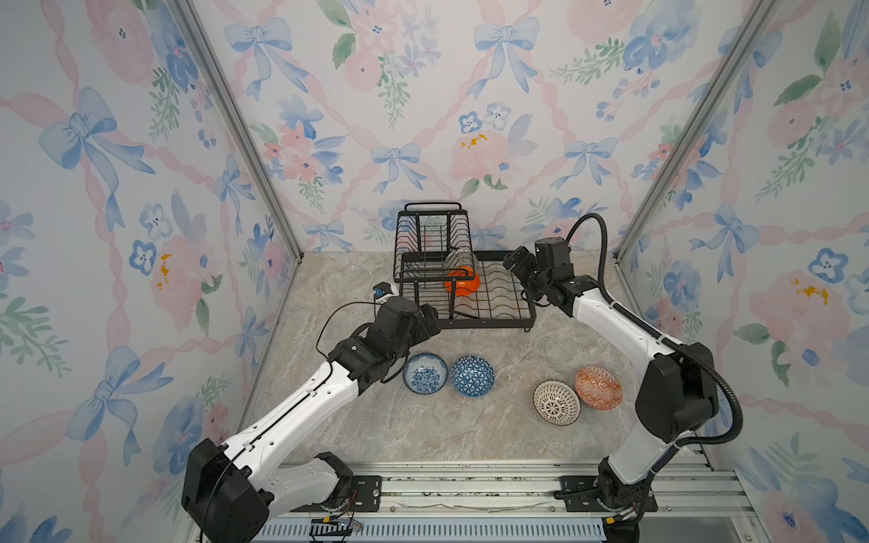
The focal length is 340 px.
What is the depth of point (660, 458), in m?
0.566
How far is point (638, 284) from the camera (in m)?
1.171
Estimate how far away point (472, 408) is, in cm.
88.4
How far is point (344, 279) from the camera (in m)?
1.149
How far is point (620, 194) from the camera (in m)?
1.066
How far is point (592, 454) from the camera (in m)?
0.816
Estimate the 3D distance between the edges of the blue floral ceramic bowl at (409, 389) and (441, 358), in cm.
11.7
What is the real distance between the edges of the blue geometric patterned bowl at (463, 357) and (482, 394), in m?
0.109
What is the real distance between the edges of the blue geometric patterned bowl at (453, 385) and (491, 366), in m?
0.114
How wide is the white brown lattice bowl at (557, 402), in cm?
11.1
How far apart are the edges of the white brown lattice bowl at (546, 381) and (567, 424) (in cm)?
11.3
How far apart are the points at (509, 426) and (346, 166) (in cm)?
85.4
